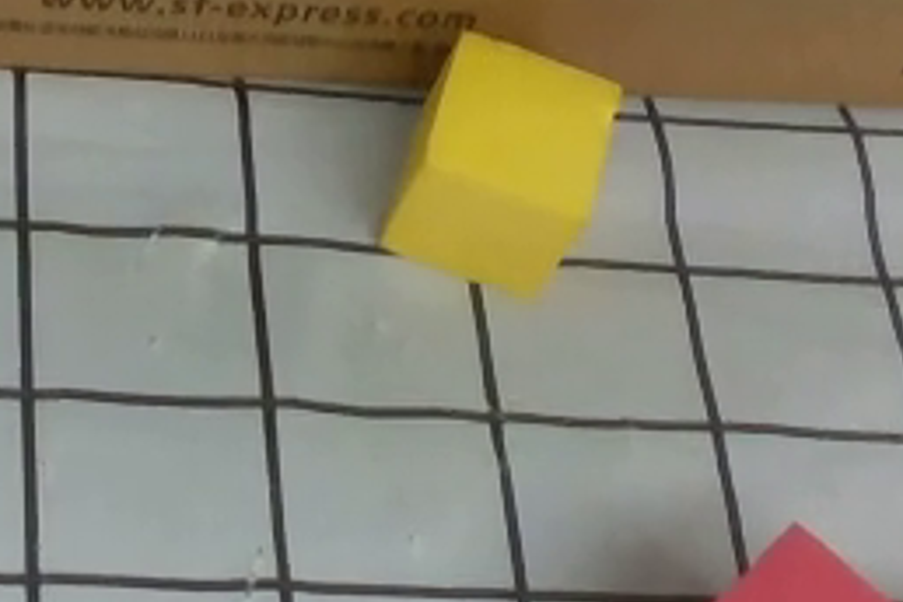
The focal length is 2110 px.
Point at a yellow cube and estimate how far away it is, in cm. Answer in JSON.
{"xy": [512, 141], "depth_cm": 42.4}
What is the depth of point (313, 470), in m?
0.42
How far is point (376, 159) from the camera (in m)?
0.46
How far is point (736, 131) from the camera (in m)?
0.48
